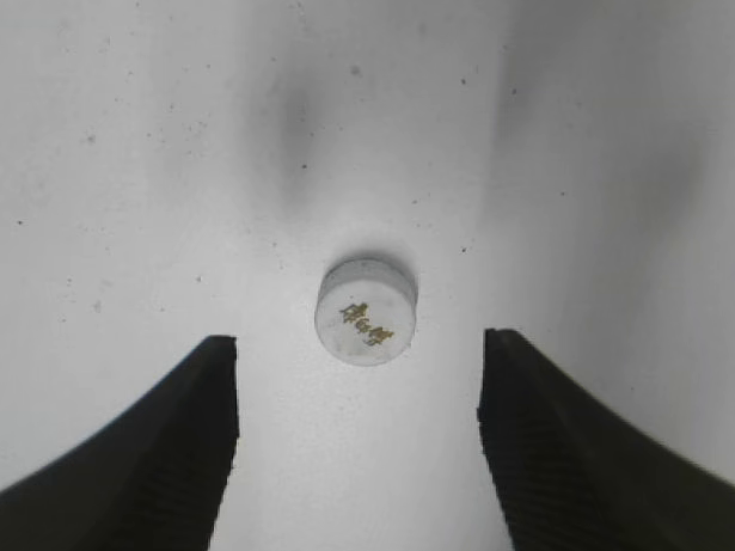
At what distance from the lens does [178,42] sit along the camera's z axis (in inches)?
5.78

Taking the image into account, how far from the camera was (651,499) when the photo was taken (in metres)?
0.07

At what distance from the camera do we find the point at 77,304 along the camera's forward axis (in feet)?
0.60

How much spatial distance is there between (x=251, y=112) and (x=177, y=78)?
0.02m

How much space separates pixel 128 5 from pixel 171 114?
0.03m

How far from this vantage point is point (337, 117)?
0.504ft

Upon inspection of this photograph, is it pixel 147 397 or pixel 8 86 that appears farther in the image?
pixel 8 86

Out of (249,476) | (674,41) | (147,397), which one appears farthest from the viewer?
(249,476)

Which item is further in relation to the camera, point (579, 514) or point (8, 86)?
point (8, 86)

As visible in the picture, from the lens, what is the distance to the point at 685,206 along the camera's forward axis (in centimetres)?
16.1

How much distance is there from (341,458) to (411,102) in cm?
12.4

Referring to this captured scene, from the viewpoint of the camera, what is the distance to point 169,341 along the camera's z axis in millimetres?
188

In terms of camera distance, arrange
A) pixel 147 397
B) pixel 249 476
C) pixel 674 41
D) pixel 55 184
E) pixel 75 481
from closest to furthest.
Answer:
pixel 75 481 < pixel 147 397 < pixel 674 41 < pixel 55 184 < pixel 249 476

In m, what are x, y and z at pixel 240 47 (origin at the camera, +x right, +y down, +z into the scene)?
(-0.032, -0.058, 0.147)

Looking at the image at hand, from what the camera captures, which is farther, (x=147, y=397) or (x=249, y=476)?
(x=249, y=476)

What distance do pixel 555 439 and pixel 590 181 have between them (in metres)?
0.10

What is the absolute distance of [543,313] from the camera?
0.18 meters

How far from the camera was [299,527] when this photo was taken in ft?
0.73

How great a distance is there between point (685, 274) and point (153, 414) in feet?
0.49

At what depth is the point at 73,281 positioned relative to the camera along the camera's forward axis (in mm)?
179

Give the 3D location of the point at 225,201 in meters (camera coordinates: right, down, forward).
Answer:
(-0.040, -0.021, 0.166)

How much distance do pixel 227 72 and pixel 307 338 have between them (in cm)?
8.3

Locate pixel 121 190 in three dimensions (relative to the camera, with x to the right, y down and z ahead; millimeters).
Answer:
(-69, -24, 165)
